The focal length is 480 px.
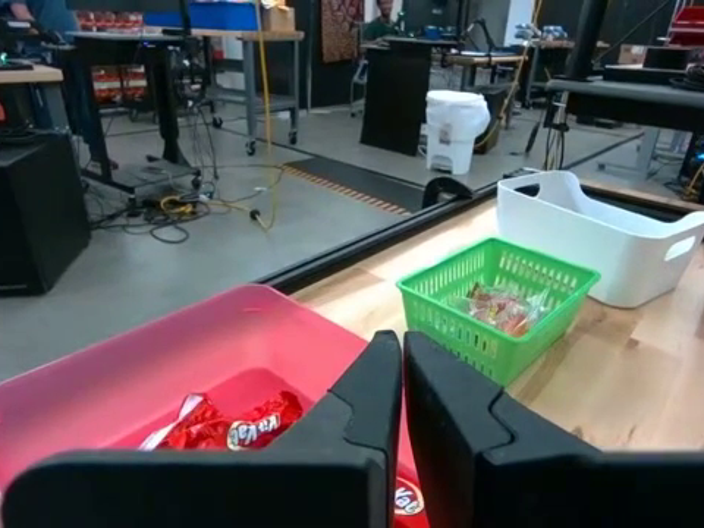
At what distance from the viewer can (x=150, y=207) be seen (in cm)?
305.5

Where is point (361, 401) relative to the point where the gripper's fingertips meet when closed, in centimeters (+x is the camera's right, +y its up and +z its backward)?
(-1.0, 0.0, 3.8)

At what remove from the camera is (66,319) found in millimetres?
1921

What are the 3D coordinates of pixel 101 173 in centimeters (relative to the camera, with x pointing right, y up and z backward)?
(-162.3, 58.6, -309.8)

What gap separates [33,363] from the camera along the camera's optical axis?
5.443 feet

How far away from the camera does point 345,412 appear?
6.7cm

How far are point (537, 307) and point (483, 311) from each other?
55 mm

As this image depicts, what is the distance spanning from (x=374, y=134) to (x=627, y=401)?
4583mm

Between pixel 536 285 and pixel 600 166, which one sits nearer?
pixel 536 285

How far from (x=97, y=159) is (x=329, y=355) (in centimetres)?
321.8

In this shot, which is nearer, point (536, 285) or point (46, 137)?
point (536, 285)

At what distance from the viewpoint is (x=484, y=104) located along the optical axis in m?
3.806

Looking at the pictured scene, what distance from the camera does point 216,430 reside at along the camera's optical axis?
26.8 centimetres

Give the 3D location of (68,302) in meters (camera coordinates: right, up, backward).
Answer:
(-1.206, -0.166, -2.023)

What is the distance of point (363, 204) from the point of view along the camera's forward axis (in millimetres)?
3256

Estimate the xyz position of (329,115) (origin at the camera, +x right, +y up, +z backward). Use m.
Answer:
(-0.279, 1.848, -5.920)

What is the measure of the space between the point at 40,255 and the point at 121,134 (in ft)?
8.885

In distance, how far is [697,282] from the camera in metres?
0.518

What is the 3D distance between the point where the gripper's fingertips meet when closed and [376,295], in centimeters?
36.6

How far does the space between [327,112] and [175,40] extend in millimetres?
3257

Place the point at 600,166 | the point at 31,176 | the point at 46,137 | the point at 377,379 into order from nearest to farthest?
the point at 377,379, the point at 31,176, the point at 46,137, the point at 600,166

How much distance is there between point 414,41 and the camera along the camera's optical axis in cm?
429.2

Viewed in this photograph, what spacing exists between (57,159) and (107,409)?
7.676 feet

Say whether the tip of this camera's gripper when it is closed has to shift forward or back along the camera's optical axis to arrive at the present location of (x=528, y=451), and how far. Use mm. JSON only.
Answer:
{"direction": "back", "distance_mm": 52}

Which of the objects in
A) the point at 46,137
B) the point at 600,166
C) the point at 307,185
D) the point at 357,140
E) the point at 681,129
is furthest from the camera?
the point at 357,140

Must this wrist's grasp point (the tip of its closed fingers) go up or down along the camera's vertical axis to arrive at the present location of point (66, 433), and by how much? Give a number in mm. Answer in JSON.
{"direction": "down", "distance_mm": 78}
